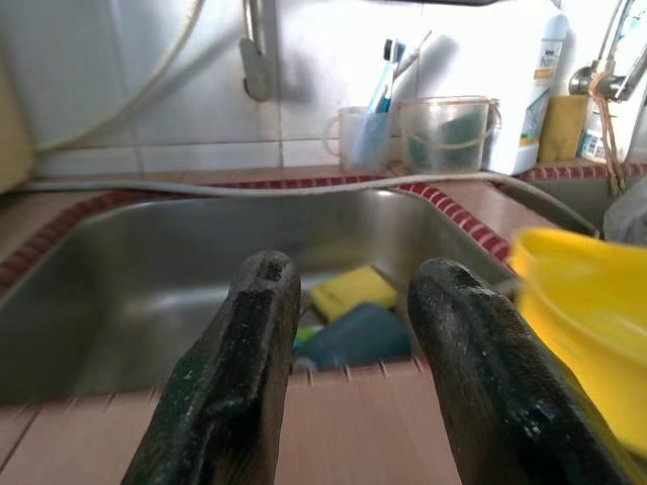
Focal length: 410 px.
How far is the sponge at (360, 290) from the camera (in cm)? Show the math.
True size ≈ 9.7 cm
Edges: (312, 302), (388, 284)
Apparent size = √((388 − 312)² + (302 − 284)²) = 78 px
Depth = focal length × true size ÷ apparent size = 410 × 9.7 ÷ 78 = 51.0 cm
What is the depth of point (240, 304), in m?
0.072
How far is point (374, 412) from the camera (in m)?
0.188
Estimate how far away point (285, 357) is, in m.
0.074
